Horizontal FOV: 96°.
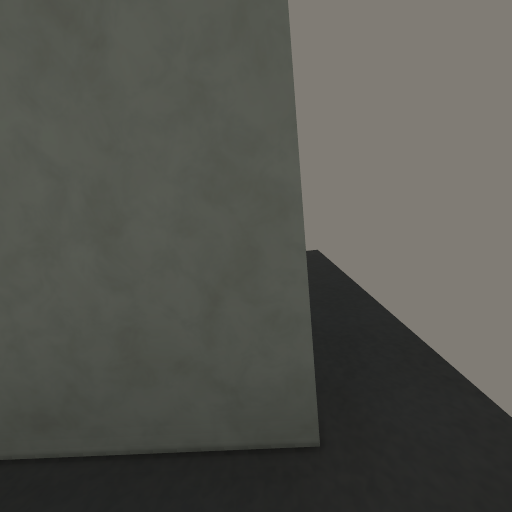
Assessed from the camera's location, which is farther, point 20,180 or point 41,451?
point 41,451

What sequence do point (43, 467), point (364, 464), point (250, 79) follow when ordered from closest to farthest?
point (250, 79), point (364, 464), point (43, 467)

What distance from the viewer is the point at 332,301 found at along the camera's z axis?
7.762 feet

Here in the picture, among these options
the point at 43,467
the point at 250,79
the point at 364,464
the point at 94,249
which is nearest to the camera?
the point at 250,79

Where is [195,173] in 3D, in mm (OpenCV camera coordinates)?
(-204, -279, 773)

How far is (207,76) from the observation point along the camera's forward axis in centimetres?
71.0

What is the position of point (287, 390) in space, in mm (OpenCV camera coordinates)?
(129, 551, 937)

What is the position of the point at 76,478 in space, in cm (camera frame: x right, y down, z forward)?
(-76.6, 94.9, 97.7)

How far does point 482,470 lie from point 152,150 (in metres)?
1.641

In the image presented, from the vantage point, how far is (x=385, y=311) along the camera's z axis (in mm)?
2043

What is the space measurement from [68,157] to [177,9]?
0.576 meters

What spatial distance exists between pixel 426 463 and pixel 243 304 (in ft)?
3.074

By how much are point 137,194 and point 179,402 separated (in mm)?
862

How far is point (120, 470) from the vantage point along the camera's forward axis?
3.240ft

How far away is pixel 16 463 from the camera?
3.516 ft

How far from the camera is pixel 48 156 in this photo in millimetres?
785

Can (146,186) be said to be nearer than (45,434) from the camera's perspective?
Yes

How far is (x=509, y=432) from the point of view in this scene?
0.956 metres

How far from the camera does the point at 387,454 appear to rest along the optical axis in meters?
0.929

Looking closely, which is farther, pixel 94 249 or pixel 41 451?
pixel 41 451

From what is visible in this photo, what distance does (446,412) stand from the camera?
1.072m

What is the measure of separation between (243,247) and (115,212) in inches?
18.59

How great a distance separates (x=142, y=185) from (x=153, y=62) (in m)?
0.373
